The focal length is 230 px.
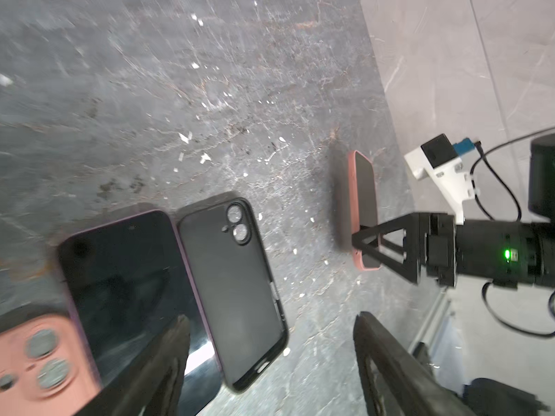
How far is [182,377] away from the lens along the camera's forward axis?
0.297 ft

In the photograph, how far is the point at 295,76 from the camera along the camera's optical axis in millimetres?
330

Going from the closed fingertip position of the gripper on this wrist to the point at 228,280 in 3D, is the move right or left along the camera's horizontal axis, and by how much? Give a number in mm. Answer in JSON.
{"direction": "left", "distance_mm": 43}

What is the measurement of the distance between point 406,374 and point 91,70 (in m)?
0.25

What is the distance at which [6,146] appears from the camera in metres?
0.14

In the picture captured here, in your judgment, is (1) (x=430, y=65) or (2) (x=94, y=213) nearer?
(2) (x=94, y=213)

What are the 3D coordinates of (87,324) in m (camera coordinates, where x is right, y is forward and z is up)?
(-0.119, 0.146, -0.068)

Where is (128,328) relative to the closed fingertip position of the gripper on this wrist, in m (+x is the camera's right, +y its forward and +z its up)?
(-0.100, 0.063, -0.030)

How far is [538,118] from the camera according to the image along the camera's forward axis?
17.27 inches

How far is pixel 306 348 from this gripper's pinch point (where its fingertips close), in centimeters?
19.9

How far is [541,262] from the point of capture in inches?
7.97

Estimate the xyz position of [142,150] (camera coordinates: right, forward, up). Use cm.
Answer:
(-10.9, 18.4, 4.3)

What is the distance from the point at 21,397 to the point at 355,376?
1.055 ft

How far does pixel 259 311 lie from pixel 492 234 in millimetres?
228

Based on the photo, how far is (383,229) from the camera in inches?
10.26

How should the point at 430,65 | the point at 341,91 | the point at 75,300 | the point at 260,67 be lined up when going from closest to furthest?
1. the point at 75,300
2. the point at 260,67
3. the point at 341,91
4. the point at 430,65

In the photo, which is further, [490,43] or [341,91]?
[490,43]

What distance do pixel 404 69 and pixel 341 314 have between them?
0.57 meters

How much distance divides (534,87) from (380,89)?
26.5 cm

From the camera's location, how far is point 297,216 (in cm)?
28.8

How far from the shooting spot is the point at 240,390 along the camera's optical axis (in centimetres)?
20.5

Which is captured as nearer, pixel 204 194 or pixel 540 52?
pixel 204 194

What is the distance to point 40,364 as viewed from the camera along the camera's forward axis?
13.2cm

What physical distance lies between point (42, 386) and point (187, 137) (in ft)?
0.59

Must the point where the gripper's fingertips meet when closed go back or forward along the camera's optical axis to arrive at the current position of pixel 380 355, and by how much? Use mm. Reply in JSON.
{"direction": "back", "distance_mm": 19}

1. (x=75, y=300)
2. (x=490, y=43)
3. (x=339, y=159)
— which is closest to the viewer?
(x=75, y=300)

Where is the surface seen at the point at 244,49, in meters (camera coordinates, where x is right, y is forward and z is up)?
(-0.040, 0.274, 0.180)
